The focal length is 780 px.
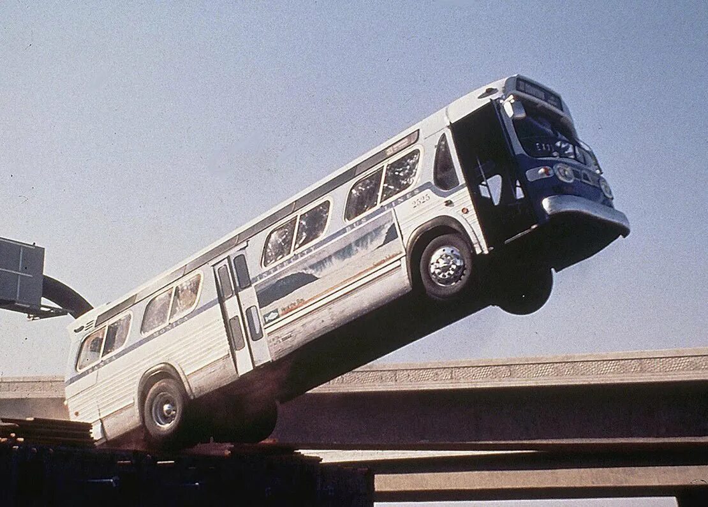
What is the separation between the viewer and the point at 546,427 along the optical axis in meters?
22.8

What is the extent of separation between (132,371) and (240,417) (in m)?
2.01

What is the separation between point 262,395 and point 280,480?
4.58 ft

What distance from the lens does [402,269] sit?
33.5 ft

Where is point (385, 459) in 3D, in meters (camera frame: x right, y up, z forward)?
(1.23, -8.04, 30.53)

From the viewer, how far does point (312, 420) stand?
24.3 m

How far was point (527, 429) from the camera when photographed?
75.2ft

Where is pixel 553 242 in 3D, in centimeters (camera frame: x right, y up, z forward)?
(255, 15, 1000)

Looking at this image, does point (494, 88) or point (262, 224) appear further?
point (262, 224)

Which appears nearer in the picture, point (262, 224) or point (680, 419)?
point (262, 224)

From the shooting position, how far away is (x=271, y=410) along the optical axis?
13641 mm

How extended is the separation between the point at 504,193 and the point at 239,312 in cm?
450

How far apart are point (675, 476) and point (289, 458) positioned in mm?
19340

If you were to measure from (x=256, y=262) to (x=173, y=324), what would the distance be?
213 centimetres

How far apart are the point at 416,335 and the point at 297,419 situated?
13.9 m

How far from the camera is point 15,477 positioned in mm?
8094

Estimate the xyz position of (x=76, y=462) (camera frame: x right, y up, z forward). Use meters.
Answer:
(-3.11, -2.35, 8.77)

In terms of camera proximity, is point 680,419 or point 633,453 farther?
point 633,453

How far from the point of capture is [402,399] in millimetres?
23719

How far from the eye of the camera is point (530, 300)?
11047mm

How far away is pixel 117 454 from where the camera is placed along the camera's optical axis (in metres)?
9.42

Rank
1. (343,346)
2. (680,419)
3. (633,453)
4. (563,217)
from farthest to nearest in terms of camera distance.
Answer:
(633,453) → (680,419) → (343,346) → (563,217)

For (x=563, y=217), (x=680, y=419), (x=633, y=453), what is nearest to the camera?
(x=563, y=217)
